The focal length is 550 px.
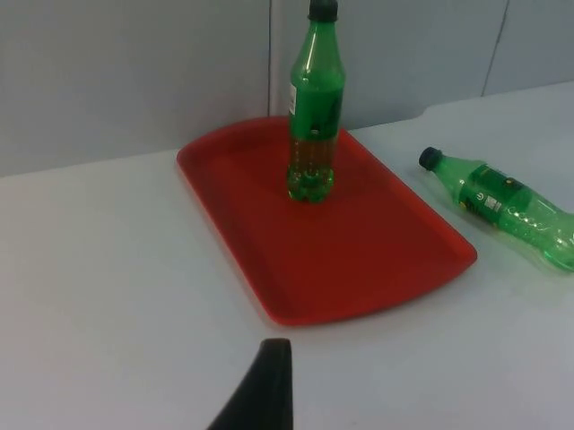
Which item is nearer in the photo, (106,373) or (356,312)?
(106,373)

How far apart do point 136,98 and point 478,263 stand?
18.32 inches

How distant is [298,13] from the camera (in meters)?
0.726

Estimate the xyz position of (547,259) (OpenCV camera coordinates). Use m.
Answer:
(0.288, 0.039, 0.621)

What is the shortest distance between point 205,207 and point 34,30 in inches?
10.53

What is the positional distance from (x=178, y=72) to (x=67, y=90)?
135 mm

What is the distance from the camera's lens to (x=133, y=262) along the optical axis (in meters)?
0.596

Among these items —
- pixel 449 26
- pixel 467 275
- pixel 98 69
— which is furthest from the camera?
pixel 449 26

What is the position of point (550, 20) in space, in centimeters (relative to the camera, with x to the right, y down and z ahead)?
(42.0, -33.2, 89.7)

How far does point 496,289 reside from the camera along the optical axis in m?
0.594

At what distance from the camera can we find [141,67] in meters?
0.684

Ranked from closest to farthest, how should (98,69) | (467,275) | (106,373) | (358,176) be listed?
(106,373) → (467,275) → (98,69) → (358,176)

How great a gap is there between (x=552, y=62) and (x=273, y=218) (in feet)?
2.068

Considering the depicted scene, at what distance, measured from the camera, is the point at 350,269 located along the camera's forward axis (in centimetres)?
60.3

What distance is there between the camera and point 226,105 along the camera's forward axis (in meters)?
0.769

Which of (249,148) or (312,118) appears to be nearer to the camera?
(312,118)

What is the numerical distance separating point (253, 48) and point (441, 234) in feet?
1.127

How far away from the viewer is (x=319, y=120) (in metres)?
0.614

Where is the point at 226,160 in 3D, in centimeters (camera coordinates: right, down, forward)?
(-8.9, -8.9, 75.8)

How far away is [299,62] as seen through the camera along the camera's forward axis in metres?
0.595

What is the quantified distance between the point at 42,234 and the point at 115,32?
24.7cm

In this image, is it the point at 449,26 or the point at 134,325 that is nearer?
the point at 134,325

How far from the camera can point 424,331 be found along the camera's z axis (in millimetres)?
543
